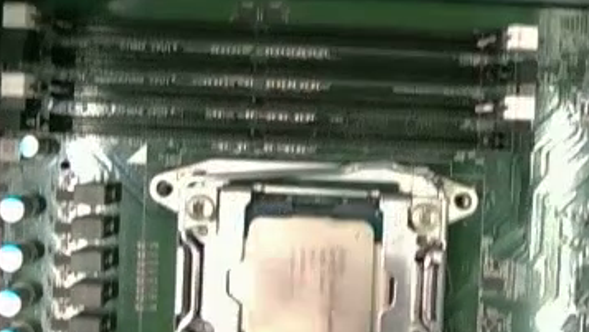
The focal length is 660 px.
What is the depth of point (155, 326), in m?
0.206
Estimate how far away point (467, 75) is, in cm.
20.4
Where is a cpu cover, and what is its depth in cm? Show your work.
Position in the image: (424, 293)
Endpoints: (174, 277), (445, 285)
Span in pixels = √((445 − 174)² + (285 − 277)²) = 271 px
Physical span ≈ 8.4 cm
Distance from the camera = focal length × physical span ÷ span in pixels = 660 × 8.4 ÷ 271 = 20.5 cm
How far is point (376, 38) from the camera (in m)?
0.205
